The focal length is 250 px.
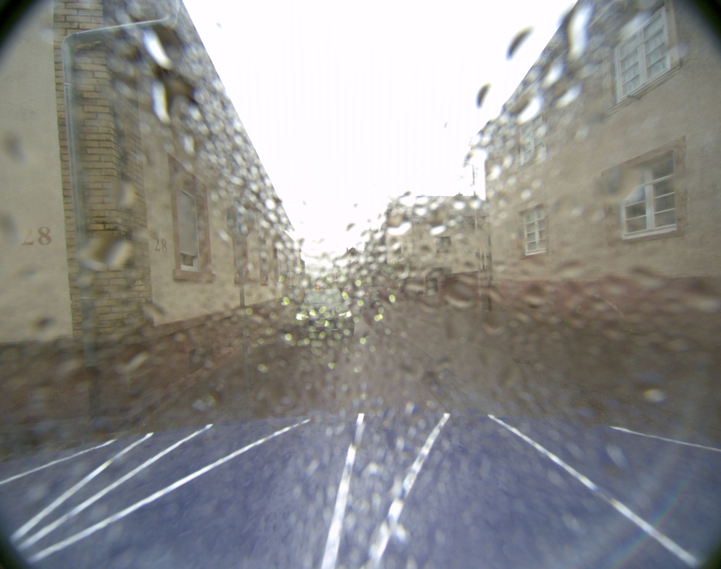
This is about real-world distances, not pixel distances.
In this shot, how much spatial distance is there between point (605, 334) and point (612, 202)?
117 inches

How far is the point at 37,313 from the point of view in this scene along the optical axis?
279cm

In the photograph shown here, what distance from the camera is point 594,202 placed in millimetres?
6028

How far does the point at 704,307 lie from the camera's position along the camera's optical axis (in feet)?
14.1

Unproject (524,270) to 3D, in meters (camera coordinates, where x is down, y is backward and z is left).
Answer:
(-0.56, -8.45, -5.41)

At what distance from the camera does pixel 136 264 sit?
3272mm

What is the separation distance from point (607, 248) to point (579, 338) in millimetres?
2178

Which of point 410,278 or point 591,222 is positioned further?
point 410,278

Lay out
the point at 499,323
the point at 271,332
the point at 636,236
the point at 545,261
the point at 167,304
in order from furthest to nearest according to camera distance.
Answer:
the point at 271,332 > the point at 499,323 > the point at 545,261 > the point at 636,236 > the point at 167,304

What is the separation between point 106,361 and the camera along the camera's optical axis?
2816 mm

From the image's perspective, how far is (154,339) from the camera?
353 cm

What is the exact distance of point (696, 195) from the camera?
170 inches

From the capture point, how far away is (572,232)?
660 cm

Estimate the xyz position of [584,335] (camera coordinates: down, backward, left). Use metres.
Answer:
(1.19, -6.24, -5.48)

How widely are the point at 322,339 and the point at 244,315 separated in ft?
7.79

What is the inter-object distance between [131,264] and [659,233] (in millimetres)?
9592

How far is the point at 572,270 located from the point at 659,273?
1838 mm

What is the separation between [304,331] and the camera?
698 cm

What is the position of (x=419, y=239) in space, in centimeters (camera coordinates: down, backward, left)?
(-392, -2069, -474)

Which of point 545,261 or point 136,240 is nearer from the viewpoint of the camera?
point 136,240

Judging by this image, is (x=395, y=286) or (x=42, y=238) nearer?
(x=42, y=238)

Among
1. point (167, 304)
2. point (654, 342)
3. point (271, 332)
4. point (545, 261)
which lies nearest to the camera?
point (167, 304)

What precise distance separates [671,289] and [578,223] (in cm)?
242
